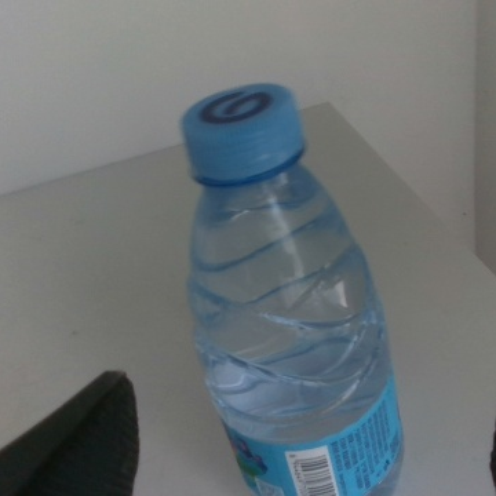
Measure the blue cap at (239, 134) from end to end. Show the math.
True span ≈ 3.0 cm
Opposite edges: (186, 147), (299, 121)
Span in pixels = √((299 − 186)² + (147 − 121)²) = 116 px
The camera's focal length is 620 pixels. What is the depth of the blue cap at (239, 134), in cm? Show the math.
Depth = focal length × true span ÷ span in pixels = 620 × 3.0 ÷ 116 = 16.0 cm
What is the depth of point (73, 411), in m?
0.097
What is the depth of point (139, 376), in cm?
32.9
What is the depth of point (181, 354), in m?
0.338
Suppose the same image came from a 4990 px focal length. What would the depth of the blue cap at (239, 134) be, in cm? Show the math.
Depth = focal length × true span ÷ span in pixels = 4990 × 3.0 ÷ 116 = 129.1 cm
